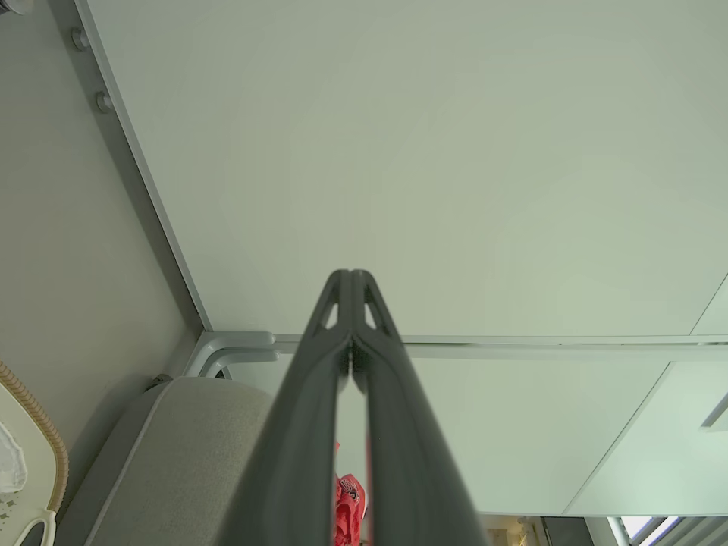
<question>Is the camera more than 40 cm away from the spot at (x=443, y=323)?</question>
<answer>yes</answer>
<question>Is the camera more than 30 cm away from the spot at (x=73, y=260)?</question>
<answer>yes</answer>
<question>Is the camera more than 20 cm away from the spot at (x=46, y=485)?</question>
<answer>yes</answer>
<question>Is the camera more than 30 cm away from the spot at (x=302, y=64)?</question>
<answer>yes</answer>
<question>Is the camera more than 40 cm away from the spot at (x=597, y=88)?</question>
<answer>yes</answer>
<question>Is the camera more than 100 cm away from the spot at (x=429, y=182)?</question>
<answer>no</answer>
